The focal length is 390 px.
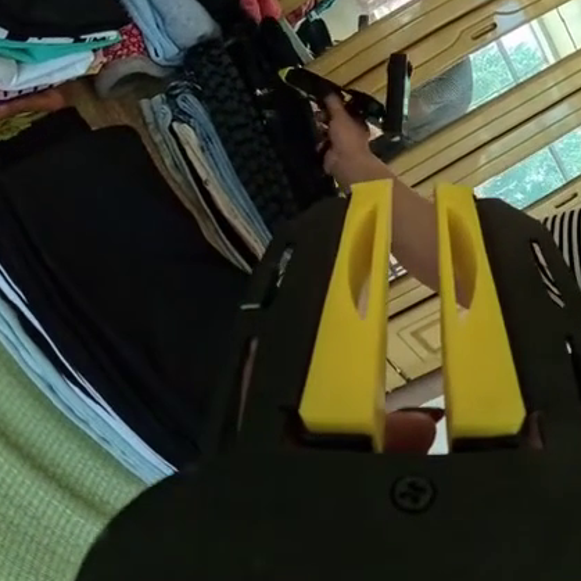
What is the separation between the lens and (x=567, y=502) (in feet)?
0.145

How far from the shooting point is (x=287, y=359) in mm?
80

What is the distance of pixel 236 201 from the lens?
75.4 centimetres

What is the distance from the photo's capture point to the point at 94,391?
0.359m

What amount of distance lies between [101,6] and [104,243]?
1.010 ft

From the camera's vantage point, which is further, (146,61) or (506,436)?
(146,61)

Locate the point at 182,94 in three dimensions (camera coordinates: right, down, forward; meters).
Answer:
(-0.226, -0.353, 0.686)

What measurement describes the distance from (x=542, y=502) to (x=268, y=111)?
0.754 metres

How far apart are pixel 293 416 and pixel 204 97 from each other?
75.3 cm

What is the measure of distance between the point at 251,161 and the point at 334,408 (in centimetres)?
70.7

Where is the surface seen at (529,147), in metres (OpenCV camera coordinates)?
(0.792, -0.465, 1.071)

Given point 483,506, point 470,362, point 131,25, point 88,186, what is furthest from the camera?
point 131,25

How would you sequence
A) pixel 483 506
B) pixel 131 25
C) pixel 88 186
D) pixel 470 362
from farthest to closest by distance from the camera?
pixel 131 25 → pixel 88 186 → pixel 470 362 → pixel 483 506

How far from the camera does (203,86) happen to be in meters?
0.689

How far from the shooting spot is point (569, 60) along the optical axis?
0.882 m

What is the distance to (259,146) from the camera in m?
0.714

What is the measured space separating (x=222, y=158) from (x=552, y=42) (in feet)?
3.766

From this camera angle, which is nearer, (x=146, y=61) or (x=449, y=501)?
(x=449, y=501)

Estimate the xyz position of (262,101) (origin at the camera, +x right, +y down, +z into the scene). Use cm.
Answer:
(-6.7, -34.9, 69.2)

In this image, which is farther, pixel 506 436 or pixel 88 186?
pixel 88 186

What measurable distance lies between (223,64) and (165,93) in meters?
0.138

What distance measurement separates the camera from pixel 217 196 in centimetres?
74.3

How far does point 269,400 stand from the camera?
76 mm
